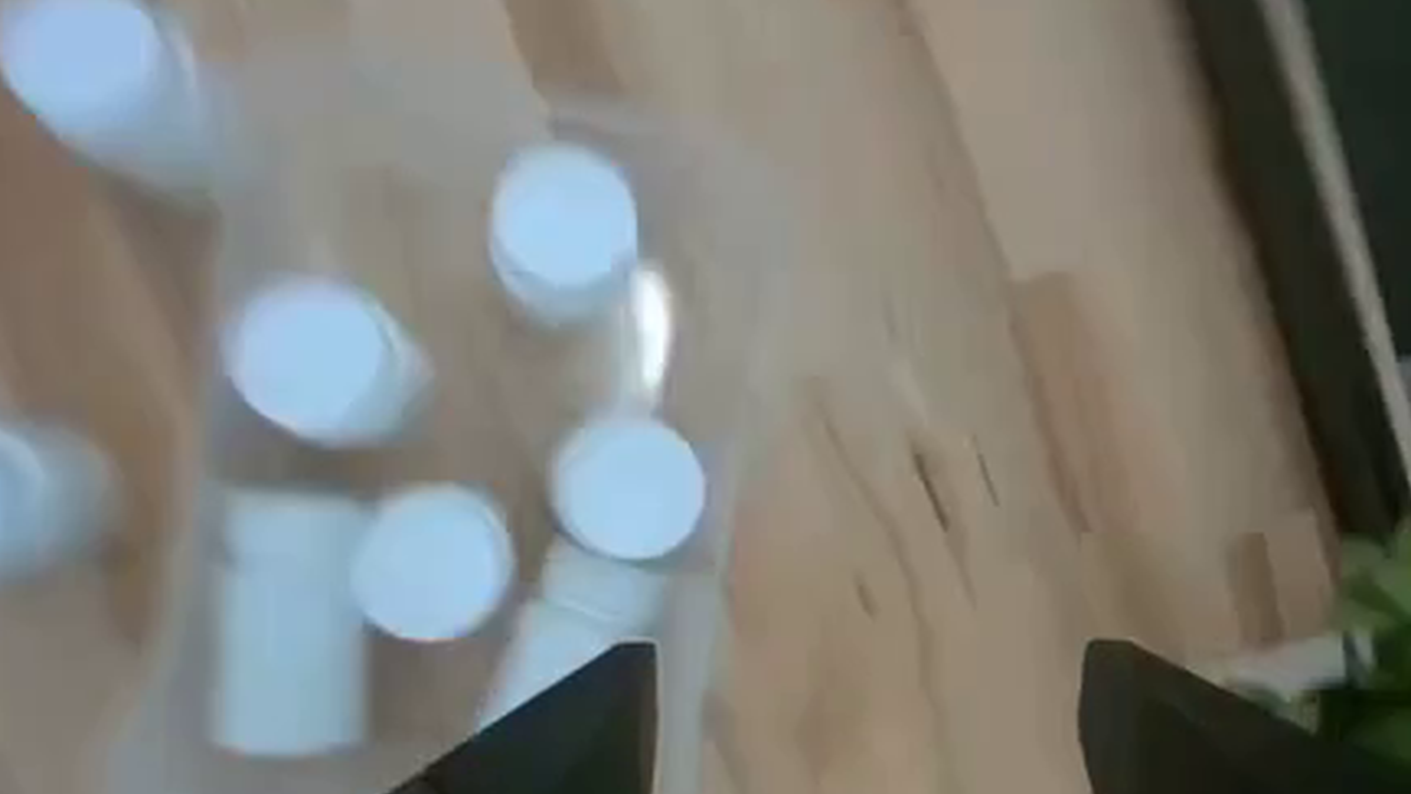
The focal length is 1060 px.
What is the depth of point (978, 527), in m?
0.368
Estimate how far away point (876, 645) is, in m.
0.363
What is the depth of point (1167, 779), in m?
0.087
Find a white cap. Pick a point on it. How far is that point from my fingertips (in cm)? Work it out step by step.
Where the fingertips would meet: pixel (876, 682), depth ≈ 10.9 cm
White cap: pixel (436, 544), depth ≈ 25.9 cm
Forward = object depth - fingertip depth = 25.9 - 10.9 = 15.0 cm
Right of the fingertips ≈ -9.3 cm
Down from the fingertips ≈ -0.8 cm
Total distance = sqrt(forward^2 + right^2 + down^2) = sqrt(15.0^2 + (-9.3)^2 + (-0.8)^2) = 17.7 cm
